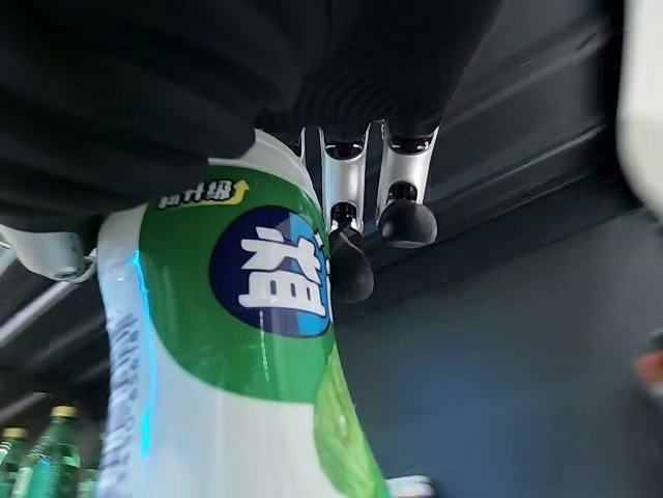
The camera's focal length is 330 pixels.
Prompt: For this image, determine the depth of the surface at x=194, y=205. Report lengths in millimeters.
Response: approx. 75mm

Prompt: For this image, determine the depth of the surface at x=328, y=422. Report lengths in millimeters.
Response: approx. 70mm

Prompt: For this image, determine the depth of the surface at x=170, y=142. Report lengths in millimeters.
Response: approx. 63mm

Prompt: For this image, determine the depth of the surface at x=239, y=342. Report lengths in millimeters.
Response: approx. 65mm

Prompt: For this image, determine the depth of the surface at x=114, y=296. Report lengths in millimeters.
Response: approx. 75mm

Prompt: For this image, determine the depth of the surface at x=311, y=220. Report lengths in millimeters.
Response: approx. 86mm

